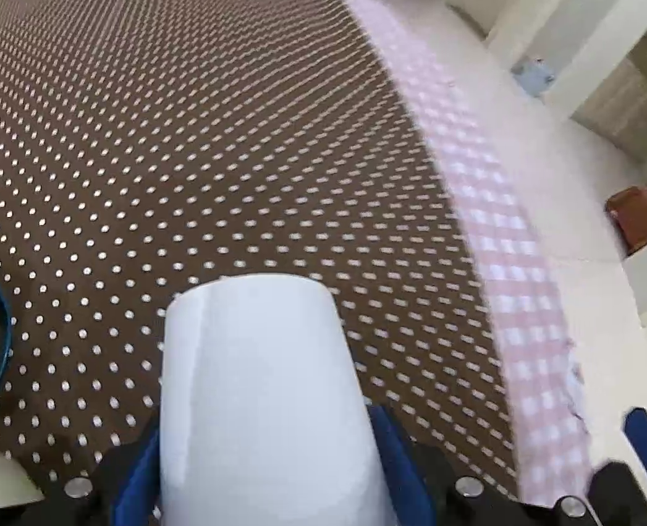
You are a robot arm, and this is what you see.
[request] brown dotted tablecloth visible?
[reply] Yes
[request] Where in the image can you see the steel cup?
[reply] I can't spot any steel cup.
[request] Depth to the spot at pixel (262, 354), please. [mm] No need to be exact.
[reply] Looks like 88 millimeters.
